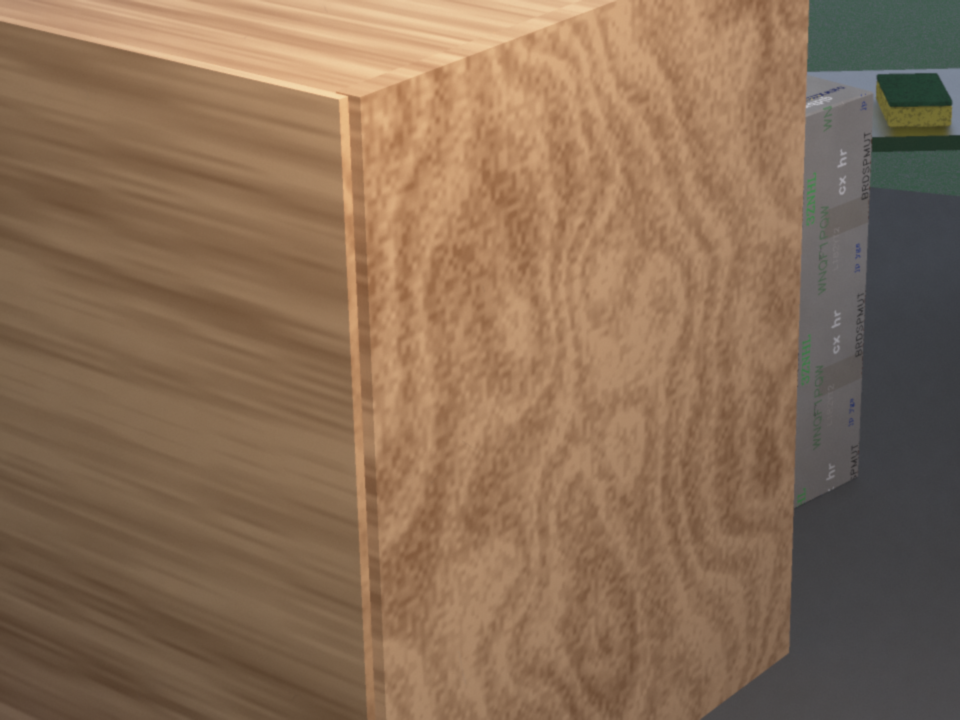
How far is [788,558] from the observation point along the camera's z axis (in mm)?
912

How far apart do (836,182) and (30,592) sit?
0.36m

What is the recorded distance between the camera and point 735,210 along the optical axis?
0.83 m

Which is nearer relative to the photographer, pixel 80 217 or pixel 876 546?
pixel 80 217

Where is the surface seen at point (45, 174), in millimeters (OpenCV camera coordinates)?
(-129, -55, 752)

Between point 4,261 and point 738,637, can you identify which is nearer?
point 4,261

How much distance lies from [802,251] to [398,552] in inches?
12.56

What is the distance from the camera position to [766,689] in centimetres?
90.6

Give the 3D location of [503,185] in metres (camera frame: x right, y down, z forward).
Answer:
(0.007, -0.050, 0.724)

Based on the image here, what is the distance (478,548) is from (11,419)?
0.16 metres

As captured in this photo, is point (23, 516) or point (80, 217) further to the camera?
point (23, 516)

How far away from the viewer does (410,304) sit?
0.70 metres

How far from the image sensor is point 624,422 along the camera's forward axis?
2.639 ft

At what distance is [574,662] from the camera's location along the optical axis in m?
0.81

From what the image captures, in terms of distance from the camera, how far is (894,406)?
112.6cm

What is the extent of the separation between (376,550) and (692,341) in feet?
0.51

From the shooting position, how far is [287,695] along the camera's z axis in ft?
2.49

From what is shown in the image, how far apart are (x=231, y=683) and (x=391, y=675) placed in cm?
6.3

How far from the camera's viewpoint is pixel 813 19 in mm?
3921

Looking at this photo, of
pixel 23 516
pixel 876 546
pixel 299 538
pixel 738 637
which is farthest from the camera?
pixel 876 546

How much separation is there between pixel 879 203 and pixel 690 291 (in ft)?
1.88

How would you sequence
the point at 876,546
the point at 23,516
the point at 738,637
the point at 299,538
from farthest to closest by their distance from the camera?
the point at 876,546 → the point at 738,637 → the point at 23,516 → the point at 299,538

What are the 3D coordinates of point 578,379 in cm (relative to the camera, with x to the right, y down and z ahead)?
(3.0, 0.6, 77.8)
